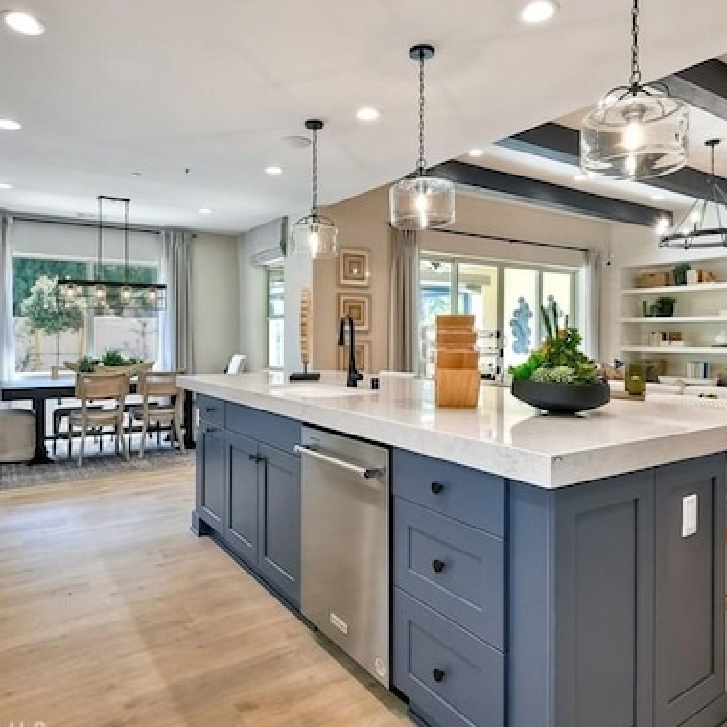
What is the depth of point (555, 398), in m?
1.85
